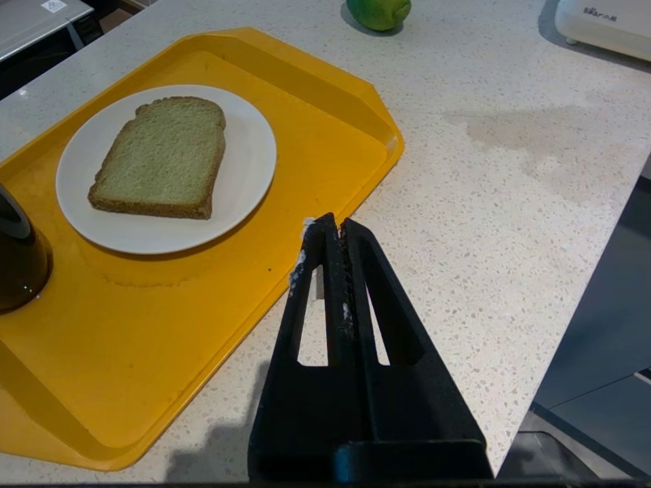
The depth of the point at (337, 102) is 46 centimetres.
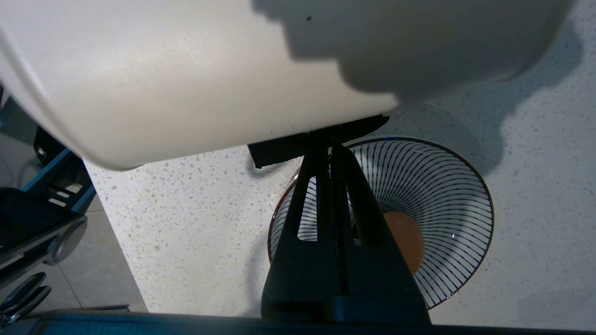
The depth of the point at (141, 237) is 27 centimetres.
